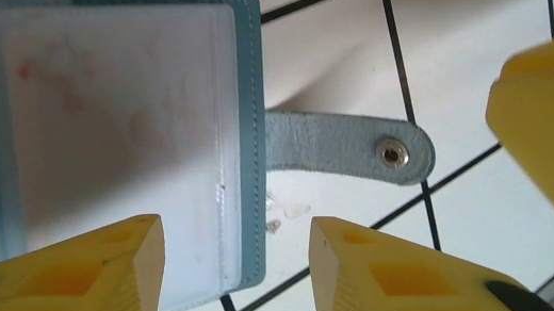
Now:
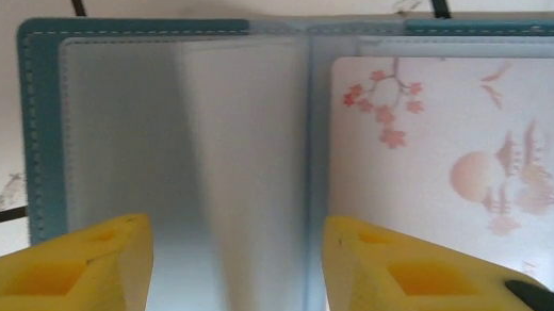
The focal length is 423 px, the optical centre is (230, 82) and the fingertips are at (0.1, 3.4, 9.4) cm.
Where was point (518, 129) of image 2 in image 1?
[174, 82]
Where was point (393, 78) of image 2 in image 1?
[65, 47]
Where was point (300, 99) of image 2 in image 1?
out of view
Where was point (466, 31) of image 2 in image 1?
[123, 1]
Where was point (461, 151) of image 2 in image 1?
[133, 108]
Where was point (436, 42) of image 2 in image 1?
[99, 11]
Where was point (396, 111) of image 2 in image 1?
[72, 78]
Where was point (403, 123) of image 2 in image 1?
[80, 89]
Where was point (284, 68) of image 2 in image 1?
out of view
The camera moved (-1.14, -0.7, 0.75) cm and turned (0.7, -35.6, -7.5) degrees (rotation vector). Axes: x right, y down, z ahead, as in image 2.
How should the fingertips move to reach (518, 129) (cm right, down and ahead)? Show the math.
Same point in image 1: (174, 82)
Lens distortion: small
Corrected for the turn = (174, 82) rotated by (-0.7, 35.6, 7.5) degrees = (455, 99)
Shift in x = 455 − 518 = -63 px
Pixels from centre = 455 − 230 = 225 px
Depth = (focal length × move right − pixels from centre × move ahead) ÷ shift = (423 × (-1.14) − 225 × 0.75) ÷ (-63) = (-482.22 − 168.75) ÷ (-63) = -650.97 ÷ (-63) = 10.3 cm
Right of the camera = (x − centre x) × depth ÷ focal length = (518 − 230) × 10.3 ÷ 423 = 7.0 cm
Down from the camera = (y − centre y) × depth ÷ focal length = (129 − 82) × 10.3 ÷ 423 = 1.1 cm
From the fingertips = (right, down, depth) − fingertips = (7.0, 1.1, 10.3) − (0.1, 3.4, 9.4) = (6.9, -2.3, 0.9) cm
Would the fingertips close on that exact spot? no
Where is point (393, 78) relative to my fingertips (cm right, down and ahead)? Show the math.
Same point in image 1: (65, 47)
Lens distortion: small
Corrected for the turn = (65, 47) rotated by (-0.7, 35.6, 7.5) degrees = (343, 50)
Shift in x = 343 − 393 = -50 px
Pixels from centre = 343 − 230 = 113 px
Depth = (focal length × move right − pixels from centre × move ahead) ÷ shift = (423 × (-1.14) − 113 × 0.75) ÷ (-50) = (-482.22 − 84.75) ÷ (-50) = -566.97 ÷ (-50) = 11.3 cm
Right of the camera = (x − centre x) × depth ÷ focal length = (393 − 230) × 11.3 ÷ 423 = 4.4 cm
Down from the camera = (y − centre y) × depth ÷ focal length = (78 − 82) × 11.3 ÷ 423 = -0.1 cm
From the fingertips = (right, down, depth) − fingertips = (4.4, -0.1, 11.3) − (0.1, 3.4, 9.4) = (4.3, -3.5, 1.9) cm
Would the fingertips close on that exact spot? no
